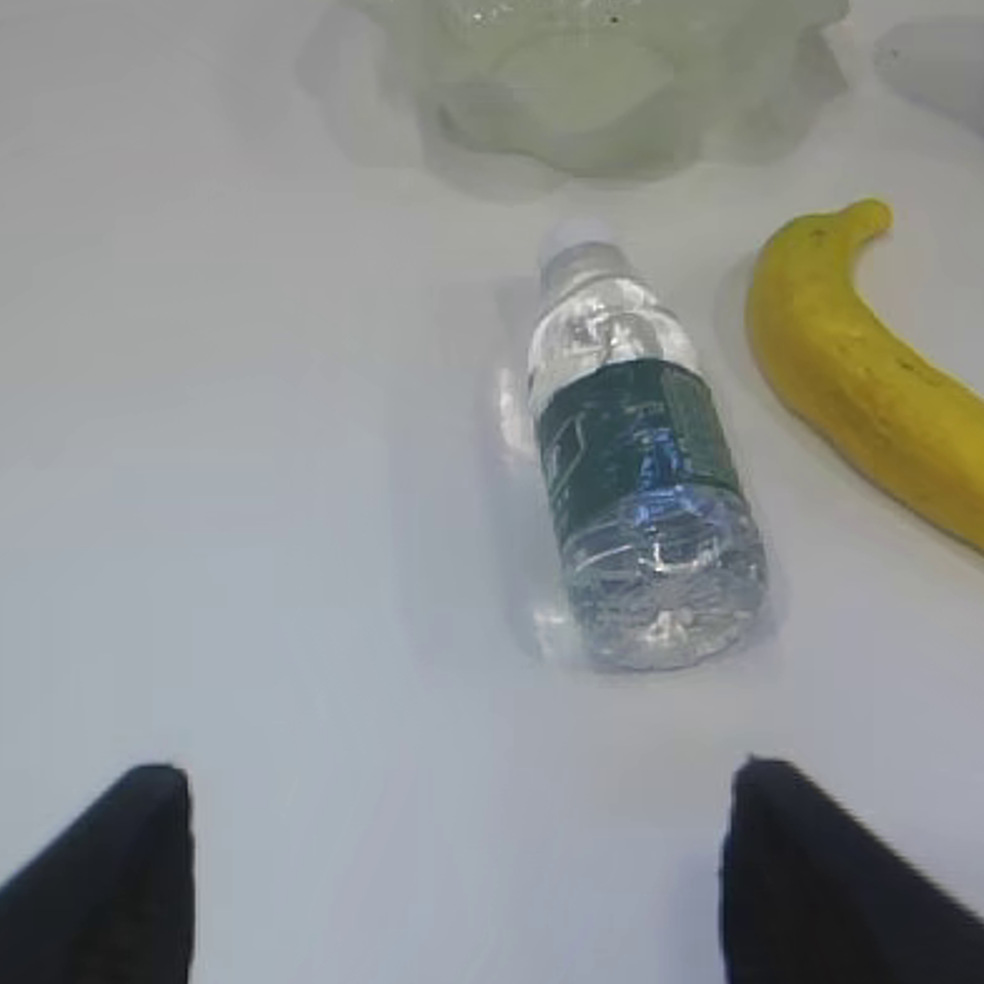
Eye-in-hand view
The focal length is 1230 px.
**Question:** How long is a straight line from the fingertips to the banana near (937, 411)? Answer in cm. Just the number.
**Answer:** 33.0

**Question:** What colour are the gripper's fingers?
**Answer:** Black

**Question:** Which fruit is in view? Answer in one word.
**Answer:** Banana

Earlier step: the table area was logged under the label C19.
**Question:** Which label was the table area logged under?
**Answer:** C19

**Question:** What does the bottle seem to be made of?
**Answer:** It seems to be made of clear plastic.

